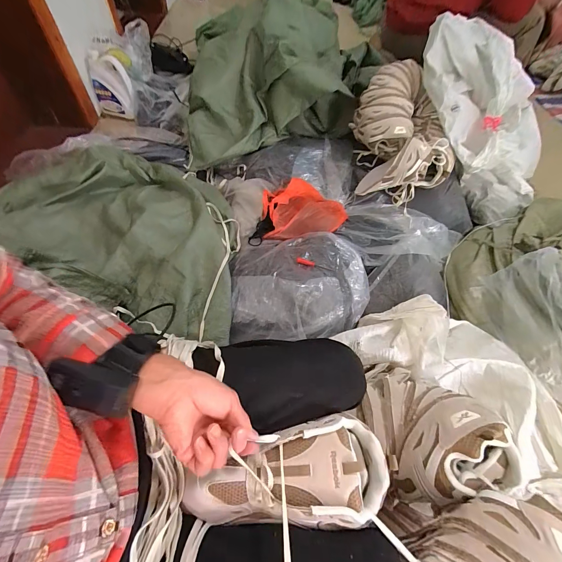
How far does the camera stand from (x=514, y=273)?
813mm

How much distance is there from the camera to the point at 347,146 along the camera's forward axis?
1.153 metres

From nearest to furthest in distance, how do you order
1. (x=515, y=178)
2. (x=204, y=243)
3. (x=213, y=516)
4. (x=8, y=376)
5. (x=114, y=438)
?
(x=8, y=376), (x=114, y=438), (x=213, y=516), (x=204, y=243), (x=515, y=178)

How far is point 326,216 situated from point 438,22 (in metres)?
0.749

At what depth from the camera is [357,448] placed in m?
0.389

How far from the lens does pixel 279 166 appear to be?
973 mm

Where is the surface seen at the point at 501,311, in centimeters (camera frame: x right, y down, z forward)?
(58.7, 8.1, 77.4)

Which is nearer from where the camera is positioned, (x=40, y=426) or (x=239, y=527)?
(x=40, y=426)

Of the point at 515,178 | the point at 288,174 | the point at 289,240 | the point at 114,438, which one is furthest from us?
the point at 515,178

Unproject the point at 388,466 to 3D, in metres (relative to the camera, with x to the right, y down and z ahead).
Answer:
(0.132, 0.228, 0.359)

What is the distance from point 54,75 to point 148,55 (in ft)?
1.254

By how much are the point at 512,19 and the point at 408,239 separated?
104.5cm

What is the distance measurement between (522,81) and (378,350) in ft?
3.104

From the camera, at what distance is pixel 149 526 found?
1.021 ft

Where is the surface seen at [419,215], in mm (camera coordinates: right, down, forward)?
(440, -208, 929)

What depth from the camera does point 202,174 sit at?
1.045 meters

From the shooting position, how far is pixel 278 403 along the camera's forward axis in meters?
0.370

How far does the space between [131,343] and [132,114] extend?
1.381 m

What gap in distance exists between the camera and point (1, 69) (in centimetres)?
109.9

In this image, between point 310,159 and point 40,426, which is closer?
point 40,426

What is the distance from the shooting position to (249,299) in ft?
2.291

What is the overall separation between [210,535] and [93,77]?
161.3cm

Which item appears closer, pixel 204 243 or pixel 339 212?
pixel 204 243
